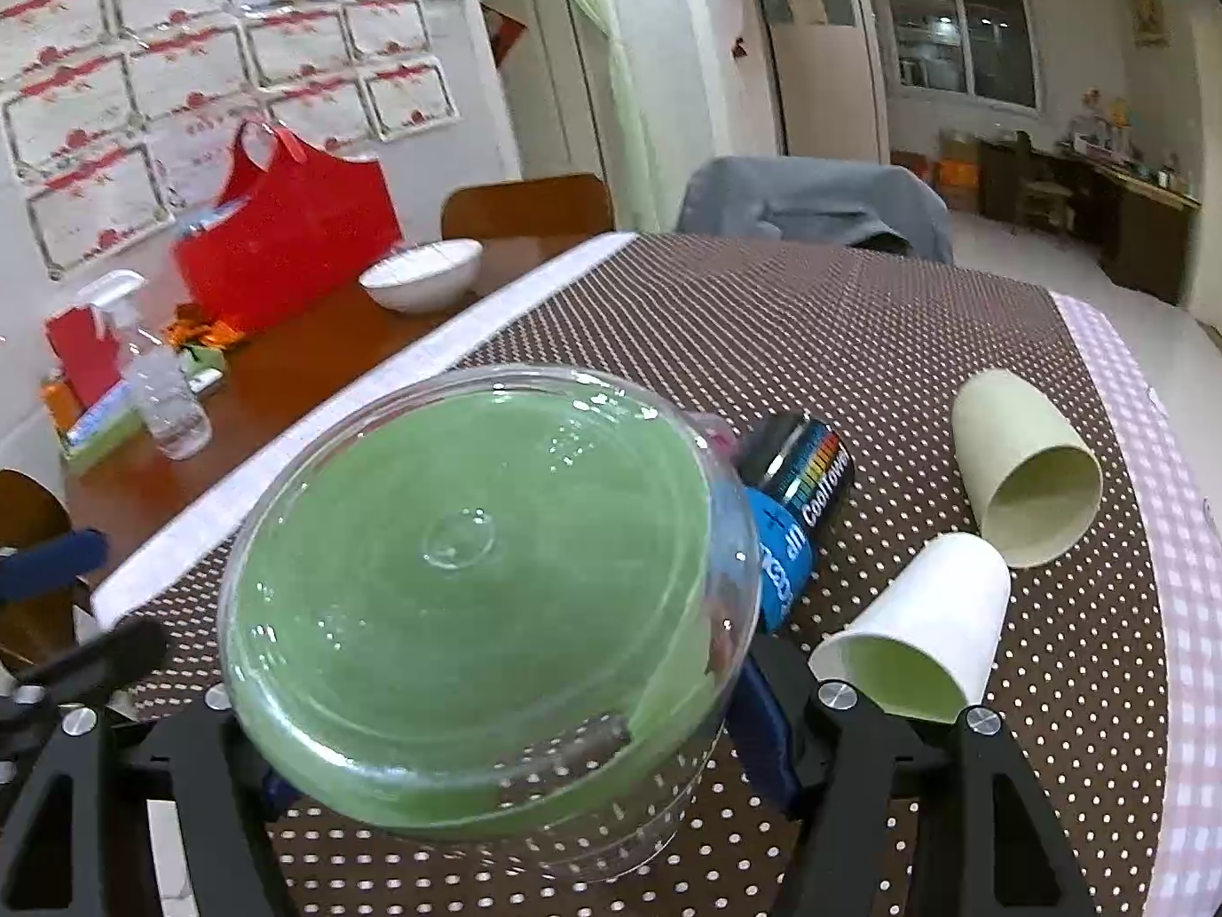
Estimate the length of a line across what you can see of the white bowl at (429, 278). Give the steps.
Physical span ≈ 14.5 cm
Edges: (372, 297), (479, 261)
Span in the image = √((479 - 372)² + (297 - 261)²) = 113 px
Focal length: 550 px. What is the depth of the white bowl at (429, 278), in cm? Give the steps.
Distance from the camera = focal length × physical span / span in the image = 550 × 14.5 / 113 = 70.6 cm
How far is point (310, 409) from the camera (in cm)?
52.1
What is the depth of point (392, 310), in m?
0.702
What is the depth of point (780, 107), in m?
2.926
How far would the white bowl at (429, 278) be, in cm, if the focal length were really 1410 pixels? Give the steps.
Distance from the camera = focal length × physical span / span in the image = 1410 × 14.5 / 113 = 180.9 cm
